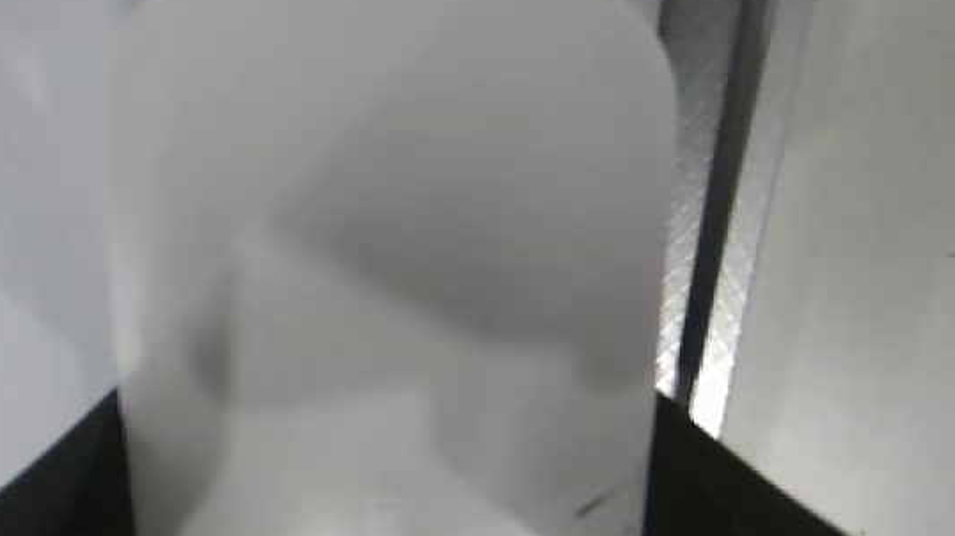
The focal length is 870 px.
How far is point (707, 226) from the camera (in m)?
0.122
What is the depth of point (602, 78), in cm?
8.0
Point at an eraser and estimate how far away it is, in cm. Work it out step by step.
Position in the image: (389, 215)
Opposite edges: (116, 338), (655, 338)
Size in pixels = 655 - 116 = 539 px
Physical size ≈ 5.6 cm
Distance from the camera = focal length × physical size / size in pixels = 870 × 5.6 / 539 = 9.0 cm
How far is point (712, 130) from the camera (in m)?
0.116
